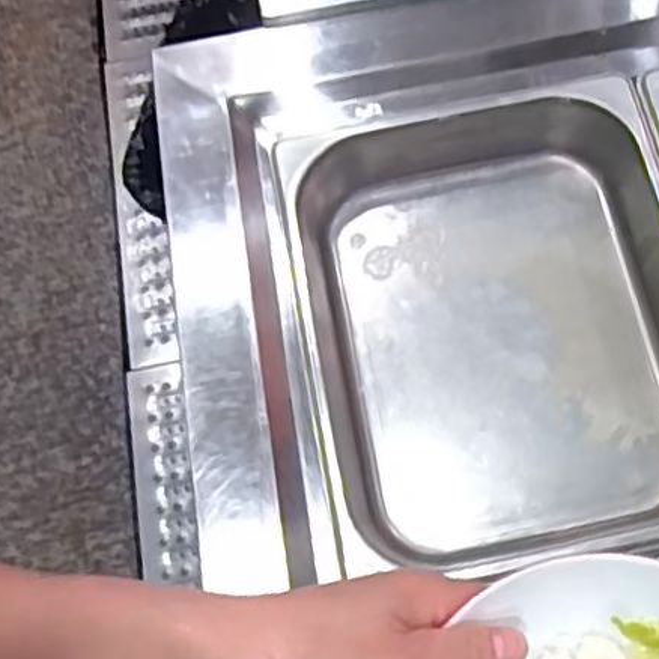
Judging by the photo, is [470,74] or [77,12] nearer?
[470,74]

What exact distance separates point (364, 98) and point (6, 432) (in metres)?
0.99

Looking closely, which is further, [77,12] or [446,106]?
[77,12]

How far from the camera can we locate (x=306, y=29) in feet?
2.08

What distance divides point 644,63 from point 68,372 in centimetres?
105.5

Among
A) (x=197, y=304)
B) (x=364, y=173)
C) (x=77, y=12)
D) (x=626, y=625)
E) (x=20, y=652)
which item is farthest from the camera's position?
(x=77, y=12)

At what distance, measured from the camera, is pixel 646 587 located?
389 millimetres

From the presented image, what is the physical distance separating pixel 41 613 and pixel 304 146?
362 mm

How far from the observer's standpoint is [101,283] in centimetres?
145.3

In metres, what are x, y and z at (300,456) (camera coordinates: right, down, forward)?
(-0.017, 0.078, 0.564)

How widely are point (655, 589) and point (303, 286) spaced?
1.042 feet

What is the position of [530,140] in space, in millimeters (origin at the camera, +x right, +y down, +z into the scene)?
(148, -139, 639)

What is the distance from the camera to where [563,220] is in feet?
2.10

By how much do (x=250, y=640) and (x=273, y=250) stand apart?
0.31m

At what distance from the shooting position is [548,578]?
0.39 m

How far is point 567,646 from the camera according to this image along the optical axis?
40.1 cm

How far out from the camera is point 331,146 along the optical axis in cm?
62.4

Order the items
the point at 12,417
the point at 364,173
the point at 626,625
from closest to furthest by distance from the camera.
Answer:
the point at 626,625
the point at 364,173
the point at 12,417

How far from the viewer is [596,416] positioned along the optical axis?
1.957 ft

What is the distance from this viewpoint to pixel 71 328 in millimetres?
1446

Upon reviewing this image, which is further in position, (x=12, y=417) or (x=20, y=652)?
(x=12, y=417)

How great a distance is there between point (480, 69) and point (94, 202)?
100.0 centimetres

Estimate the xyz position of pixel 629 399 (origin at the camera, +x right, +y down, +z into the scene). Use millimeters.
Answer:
(205, 48, 591)
